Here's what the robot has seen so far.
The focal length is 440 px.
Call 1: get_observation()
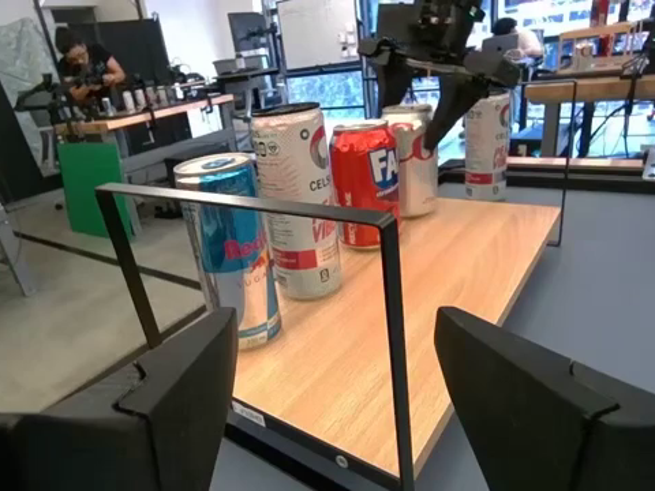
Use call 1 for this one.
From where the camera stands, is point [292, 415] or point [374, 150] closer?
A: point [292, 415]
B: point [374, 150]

A: point [292, 415]

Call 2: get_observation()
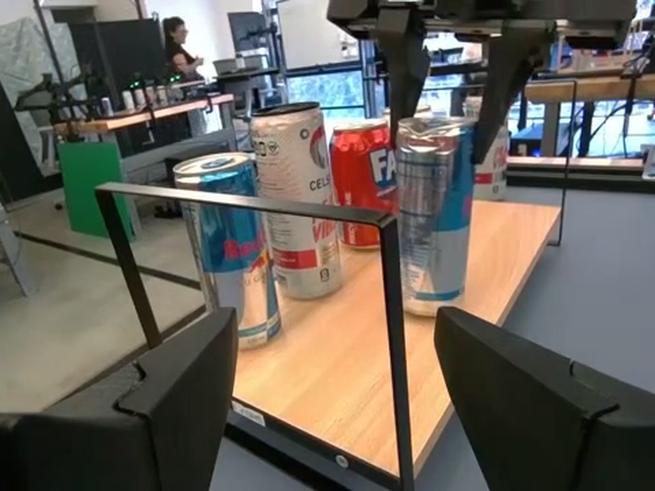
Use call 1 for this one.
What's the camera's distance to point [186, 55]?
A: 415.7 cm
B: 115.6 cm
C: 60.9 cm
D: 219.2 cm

A: 415.7 cm

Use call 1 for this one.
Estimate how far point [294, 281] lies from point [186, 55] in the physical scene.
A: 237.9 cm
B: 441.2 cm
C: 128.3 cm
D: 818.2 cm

B: 441.2 cm

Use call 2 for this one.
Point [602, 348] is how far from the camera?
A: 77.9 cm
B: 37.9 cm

B: 37.9 cm

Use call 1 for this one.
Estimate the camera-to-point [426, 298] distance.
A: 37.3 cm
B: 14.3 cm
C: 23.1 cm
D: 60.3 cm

A: 37.3 cm

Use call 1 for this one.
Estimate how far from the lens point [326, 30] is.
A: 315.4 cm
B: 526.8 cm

A: 315.4 cm

